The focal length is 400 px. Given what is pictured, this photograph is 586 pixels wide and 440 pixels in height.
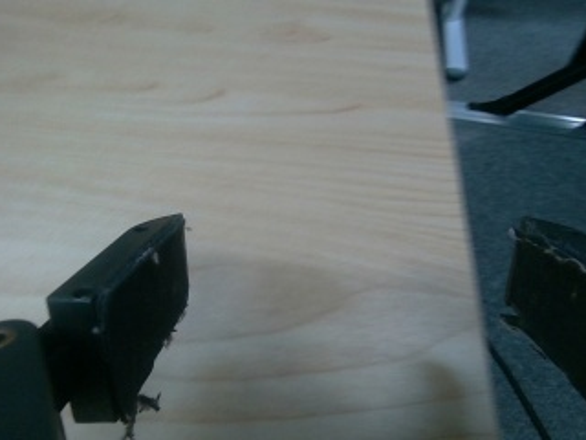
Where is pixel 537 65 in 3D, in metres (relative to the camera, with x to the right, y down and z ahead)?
(0.886, -0.561, 1.401)

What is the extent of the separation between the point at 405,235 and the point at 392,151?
0.147 ft

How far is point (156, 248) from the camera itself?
0.262 ft

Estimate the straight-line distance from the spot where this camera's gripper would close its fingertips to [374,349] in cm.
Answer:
3.4

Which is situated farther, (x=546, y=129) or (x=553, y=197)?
(x=546, y=129)

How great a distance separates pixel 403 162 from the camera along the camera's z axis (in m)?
0.17

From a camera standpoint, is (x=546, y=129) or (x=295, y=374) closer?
(x=295, y=374)

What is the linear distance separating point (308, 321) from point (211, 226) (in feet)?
0.16

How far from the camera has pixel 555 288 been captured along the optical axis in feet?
0.25

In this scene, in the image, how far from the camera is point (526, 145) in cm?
114.5

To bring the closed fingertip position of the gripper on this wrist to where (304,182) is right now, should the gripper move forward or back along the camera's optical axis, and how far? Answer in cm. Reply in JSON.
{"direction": "forward", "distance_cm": 4.7}

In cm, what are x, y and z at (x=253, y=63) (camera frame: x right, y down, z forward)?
(-2.1, -8.3, 21.1)

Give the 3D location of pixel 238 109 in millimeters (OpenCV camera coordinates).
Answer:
(-25, -52, 187)

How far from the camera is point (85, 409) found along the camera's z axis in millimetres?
67

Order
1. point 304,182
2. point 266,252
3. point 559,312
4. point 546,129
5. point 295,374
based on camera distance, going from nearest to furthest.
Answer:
point 559,312
point 295,374
point 266,252
point 304,182
point 546,129

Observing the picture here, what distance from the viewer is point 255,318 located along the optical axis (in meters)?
0.12

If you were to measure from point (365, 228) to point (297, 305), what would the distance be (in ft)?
0.13

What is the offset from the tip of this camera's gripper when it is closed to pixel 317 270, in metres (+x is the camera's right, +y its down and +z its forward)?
(-0.004, 0.010, 0.022)

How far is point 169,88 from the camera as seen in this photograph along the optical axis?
19.5 centimetres

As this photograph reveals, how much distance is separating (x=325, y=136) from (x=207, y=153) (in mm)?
51

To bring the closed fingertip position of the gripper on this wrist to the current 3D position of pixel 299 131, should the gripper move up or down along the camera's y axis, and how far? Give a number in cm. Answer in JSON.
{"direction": "up", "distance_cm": 4.6}

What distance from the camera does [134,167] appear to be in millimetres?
162

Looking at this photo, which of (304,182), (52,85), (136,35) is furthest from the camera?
(136,35)

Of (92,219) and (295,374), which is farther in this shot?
(92,219)

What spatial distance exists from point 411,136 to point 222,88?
0.307ft

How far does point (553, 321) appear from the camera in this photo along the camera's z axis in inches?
3.03

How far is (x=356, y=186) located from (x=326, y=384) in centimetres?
7.7
